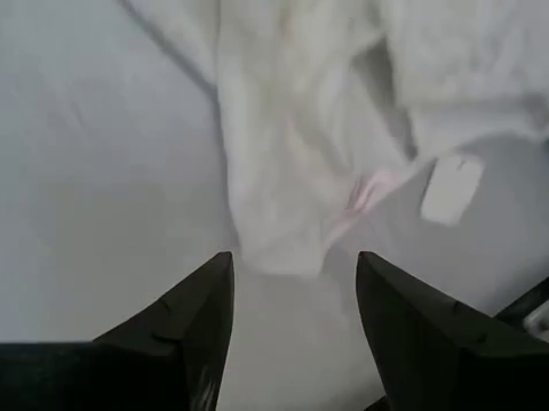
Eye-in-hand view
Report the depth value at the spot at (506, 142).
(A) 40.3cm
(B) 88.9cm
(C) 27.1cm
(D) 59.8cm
C
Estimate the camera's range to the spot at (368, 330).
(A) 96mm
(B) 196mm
A
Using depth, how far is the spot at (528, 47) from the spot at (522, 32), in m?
0.012m
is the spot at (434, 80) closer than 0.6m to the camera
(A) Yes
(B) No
A
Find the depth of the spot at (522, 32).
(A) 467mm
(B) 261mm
B
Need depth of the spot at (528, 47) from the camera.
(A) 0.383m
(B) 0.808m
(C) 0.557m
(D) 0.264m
D
